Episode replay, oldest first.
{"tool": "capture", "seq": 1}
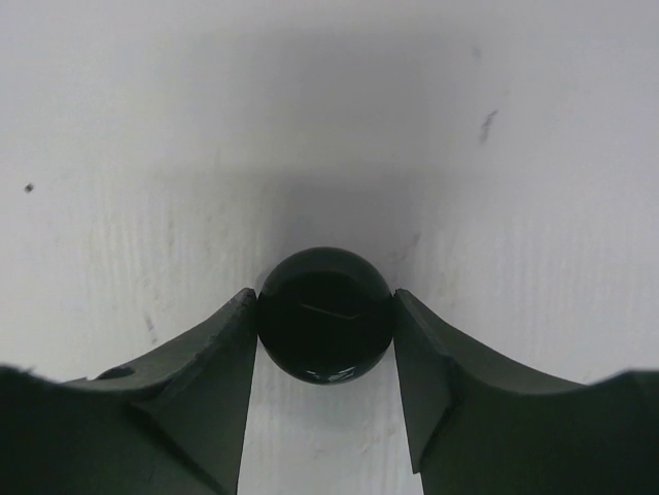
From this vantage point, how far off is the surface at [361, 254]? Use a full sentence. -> In this image, the depth of the surface at [361, 254] is roughly 15.2 centimeters.
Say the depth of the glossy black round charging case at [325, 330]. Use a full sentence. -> The distance between the lens and the glossy black round charging case at [325, 330] is 13.3 centimeters.
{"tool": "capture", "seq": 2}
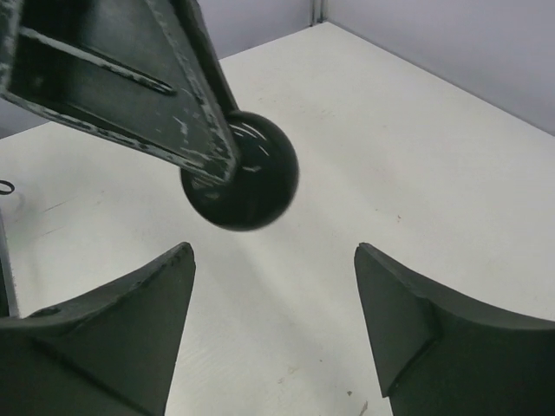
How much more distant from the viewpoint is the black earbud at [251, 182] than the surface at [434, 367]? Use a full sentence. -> Subtracting the depth of the surface at [434, 367] from that of the black earbud at [251, 182] gives 5.0 centimeters.
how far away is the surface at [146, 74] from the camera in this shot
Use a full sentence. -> The distance from the camera to the surface at [146, 74] is 11.5 centimeters.
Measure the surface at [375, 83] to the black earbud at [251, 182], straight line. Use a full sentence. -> The surface at [375, 83] and the black earbud at [251, 182] are 54.1 centimeters apart.
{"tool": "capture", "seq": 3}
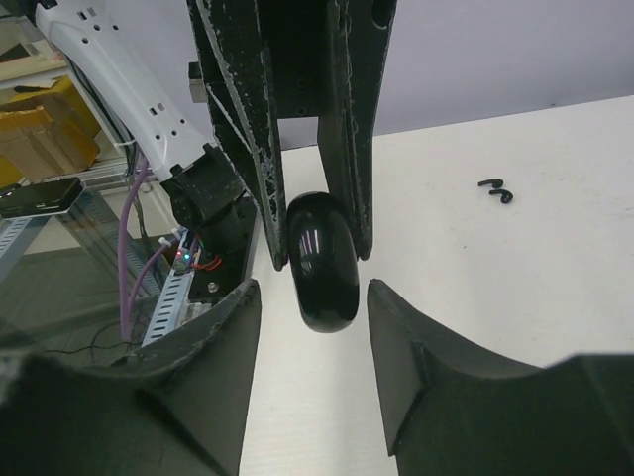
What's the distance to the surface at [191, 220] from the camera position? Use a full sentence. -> The distance between the lens and the surface at [191, 220] is 46.0 centimeters.
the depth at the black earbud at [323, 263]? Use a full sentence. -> Along the camera's viewing axis, the black earbud at [323, 263] is 11.4 centimeters out.
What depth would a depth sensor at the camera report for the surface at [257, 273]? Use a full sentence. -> The estimated depth of the surface at [257, 273] from the camera is 50.6 centimeters.
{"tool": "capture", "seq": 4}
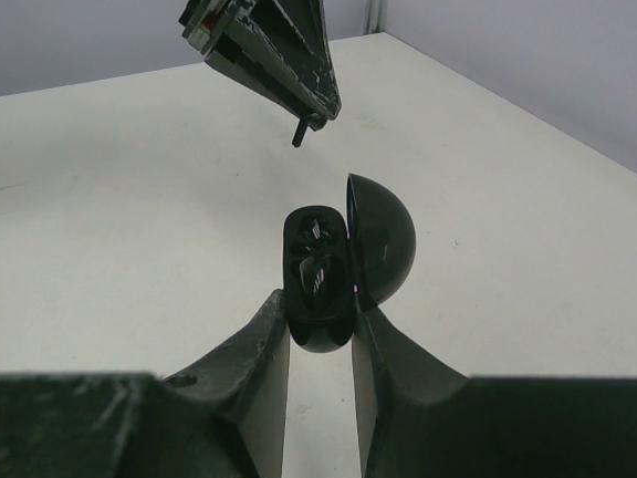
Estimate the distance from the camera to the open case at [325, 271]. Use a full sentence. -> The open case at [325, 271] is at a depth of 12.0 centimeters.
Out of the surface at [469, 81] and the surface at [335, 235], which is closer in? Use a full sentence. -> The surface at [469, 81] and the surface at [335, 235] differ in depth, and the closer of them is the surface at [335, 235].
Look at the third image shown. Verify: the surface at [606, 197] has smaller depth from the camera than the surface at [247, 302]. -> no
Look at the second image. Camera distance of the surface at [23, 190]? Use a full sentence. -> From the look of it, the surface at [23, 190] is 46.5 centimeters from the camera.
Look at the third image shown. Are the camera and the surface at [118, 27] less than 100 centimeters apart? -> yes
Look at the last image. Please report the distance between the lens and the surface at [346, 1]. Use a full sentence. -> The distance between the lens and the surface at [346, 1] is 81.6 centimeters.
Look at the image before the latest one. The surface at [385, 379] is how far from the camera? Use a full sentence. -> Seen from the camera, the surface at [385, 379] lies at a depth of 11.3 centimeters.
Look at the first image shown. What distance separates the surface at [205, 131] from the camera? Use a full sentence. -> The depth of the surface at [205, 131] is 14.9 centimeters.
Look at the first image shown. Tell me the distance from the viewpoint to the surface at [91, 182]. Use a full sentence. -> Along the camera's viewing axis, the surface at [91, 182] is 15.5 centimeters out.
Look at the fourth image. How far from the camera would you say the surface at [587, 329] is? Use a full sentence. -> The surface at [587, 329] has a depth from the camera of 34.2 centimeters.
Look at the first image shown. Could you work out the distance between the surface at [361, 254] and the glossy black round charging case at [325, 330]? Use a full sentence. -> In the real scene, the surface at [361, 254] and the glossy black round charging case at [325, 330] are separated by 3.4 centimeters, point to point.
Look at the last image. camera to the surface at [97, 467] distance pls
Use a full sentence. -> The surface at [97, 467] lies at roughly 3.0 centimeters from the camera.
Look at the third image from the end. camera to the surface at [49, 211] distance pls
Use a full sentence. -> The camera sees the surface at [49, 211] at a depth of 43.7 centimeters.
